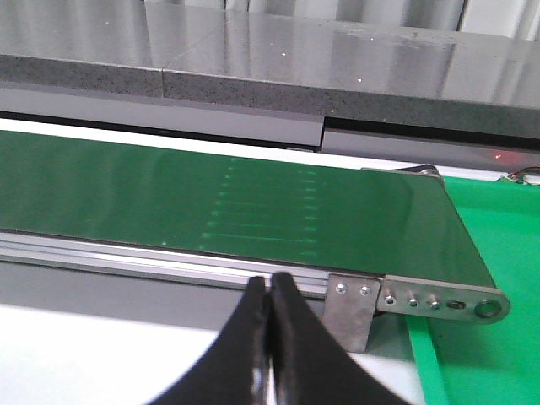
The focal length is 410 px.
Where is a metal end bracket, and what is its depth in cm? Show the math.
Location: (422, 297)
Edges: (379, 292), (510, 309)
Apparent size = sqrt((510 - 379)**2 + (309 - 292)**2) = 132 px
Physical size ~ 8.2 cm
Depth = focal length * physical size / apparent size = 410 * 8.2 / 132 = 25.5 cm
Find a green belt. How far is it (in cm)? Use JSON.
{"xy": [212, 203], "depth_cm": 32.9}
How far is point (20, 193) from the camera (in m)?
0.322
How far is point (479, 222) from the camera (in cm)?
45.8
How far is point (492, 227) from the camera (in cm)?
45.2
